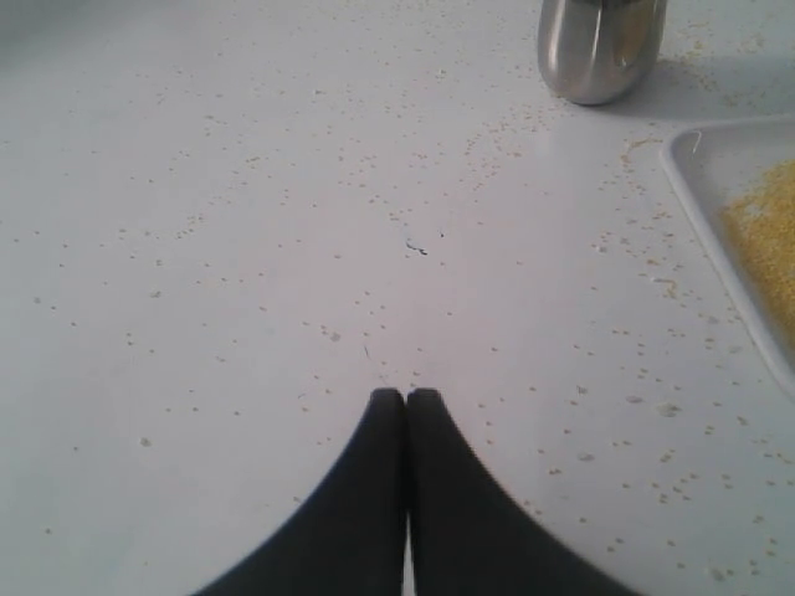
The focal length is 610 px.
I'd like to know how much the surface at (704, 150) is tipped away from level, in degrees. 14
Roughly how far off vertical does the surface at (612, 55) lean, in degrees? 13
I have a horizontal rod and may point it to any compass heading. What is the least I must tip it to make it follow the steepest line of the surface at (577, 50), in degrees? 76
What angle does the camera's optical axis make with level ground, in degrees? 50
